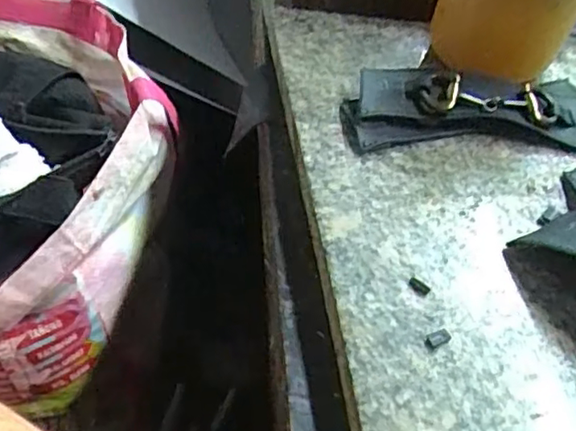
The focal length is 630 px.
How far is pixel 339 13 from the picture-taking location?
41.3 centimetres

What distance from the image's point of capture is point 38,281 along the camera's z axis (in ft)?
1.175

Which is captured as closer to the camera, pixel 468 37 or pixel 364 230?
pixel 364 230

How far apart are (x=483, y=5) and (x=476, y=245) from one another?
138 millimetres

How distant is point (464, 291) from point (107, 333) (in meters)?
0.257

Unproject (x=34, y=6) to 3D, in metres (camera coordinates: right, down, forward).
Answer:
(-0.204, -0.168, 0.502)

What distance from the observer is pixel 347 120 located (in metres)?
0.331

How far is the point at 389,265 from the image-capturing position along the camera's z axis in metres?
0.268

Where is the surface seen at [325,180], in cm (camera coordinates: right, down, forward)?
(1.8, -1.7, 30.1)

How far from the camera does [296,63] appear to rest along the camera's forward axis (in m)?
0.368

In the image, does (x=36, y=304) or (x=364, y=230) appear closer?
(x=364, y=230)

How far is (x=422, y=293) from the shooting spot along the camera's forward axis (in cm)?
25.9

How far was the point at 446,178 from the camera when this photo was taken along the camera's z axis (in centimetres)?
30.9

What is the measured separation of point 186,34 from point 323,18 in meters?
0.523

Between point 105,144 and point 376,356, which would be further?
point 105,144

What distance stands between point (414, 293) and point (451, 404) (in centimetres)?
4.9

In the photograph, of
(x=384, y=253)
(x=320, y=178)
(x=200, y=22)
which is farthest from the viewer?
(x=200, y=22)

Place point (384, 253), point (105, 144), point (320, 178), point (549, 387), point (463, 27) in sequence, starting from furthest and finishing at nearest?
point (105, 144), point (463, 27), point (320, 178), point (384, 253), point (549, 387)

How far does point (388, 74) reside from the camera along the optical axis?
342 mm

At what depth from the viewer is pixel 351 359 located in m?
0.237

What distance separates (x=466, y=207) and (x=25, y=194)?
0.244 meters

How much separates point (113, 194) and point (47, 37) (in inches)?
7.53

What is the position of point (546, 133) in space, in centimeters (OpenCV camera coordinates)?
(13.6, -4.3, 33.2)
